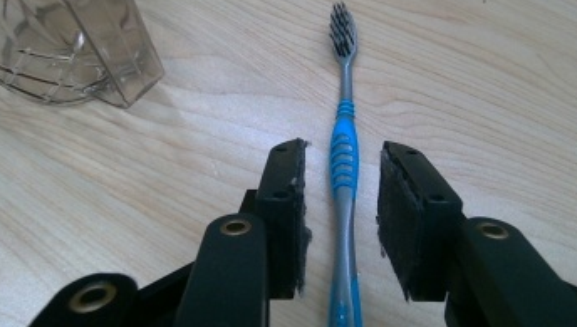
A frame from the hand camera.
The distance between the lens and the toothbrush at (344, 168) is 15.6 centimetres.
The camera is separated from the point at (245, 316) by 5.3 centimetres.
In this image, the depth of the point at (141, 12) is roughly 20.3 centimetres.
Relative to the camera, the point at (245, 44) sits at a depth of 19.5 centimetres.
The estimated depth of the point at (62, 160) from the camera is 16.9 centimetres.
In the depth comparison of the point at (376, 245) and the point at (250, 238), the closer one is the point at (250, 238).
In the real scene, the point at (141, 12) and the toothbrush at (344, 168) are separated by 14.2 centimetres, point to point.
